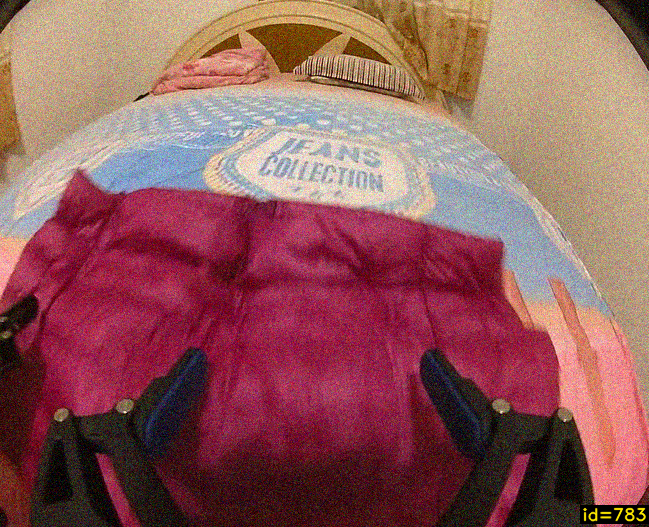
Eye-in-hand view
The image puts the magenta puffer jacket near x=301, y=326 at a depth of 5 inches.
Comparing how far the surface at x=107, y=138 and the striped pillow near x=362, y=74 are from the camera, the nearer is the surface at x=107, y=138.
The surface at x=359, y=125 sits 22 inches from the camera.
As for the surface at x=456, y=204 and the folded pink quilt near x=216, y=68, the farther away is the folded pink quilt near x=216, y=68.
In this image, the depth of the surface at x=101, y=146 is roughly 16 inches.
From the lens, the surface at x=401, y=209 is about 12 inches away.
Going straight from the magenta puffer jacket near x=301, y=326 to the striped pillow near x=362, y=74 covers 51 inches.
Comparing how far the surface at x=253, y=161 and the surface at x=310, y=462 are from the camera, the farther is the surface at x=253, y=161.
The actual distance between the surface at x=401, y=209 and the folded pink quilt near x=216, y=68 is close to 47 inches.
